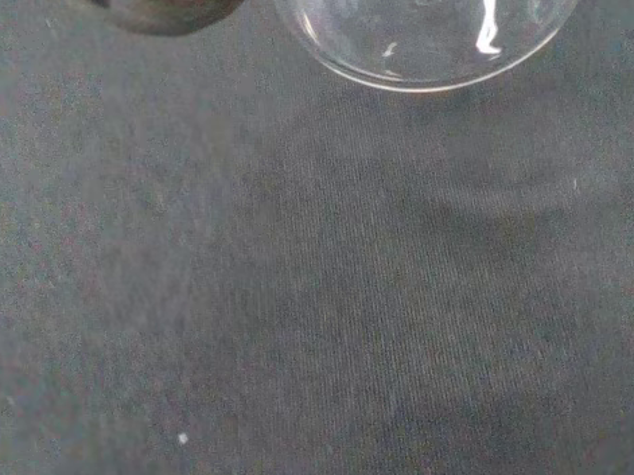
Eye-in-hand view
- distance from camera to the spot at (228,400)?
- 15.2 centimeters
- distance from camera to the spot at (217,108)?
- 19.4 centimeters
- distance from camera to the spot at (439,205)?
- 16.7 centimeters
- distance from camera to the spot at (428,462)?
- 14.0 centimeters
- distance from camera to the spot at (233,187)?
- 18.0 centimeters
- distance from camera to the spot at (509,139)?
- 17.4 centimeters
